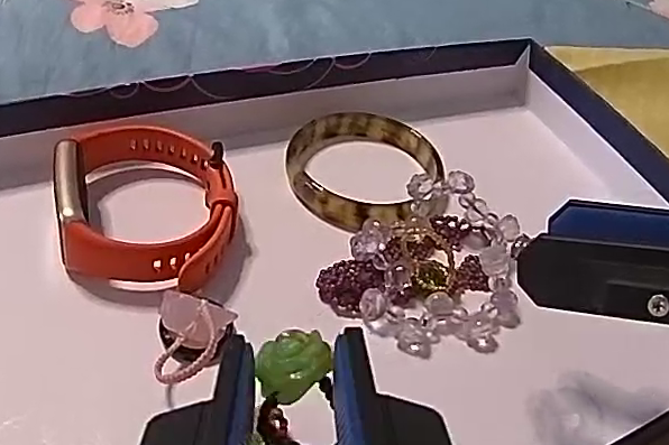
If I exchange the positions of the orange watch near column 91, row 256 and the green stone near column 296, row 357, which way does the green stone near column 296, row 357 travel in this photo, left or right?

left

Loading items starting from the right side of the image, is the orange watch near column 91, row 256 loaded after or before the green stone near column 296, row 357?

after

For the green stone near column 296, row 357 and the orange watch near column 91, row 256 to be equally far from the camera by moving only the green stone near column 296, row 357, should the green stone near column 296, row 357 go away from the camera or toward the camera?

away from the camera

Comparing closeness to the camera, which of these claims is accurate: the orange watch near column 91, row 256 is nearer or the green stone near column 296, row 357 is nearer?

the green stone is nearer

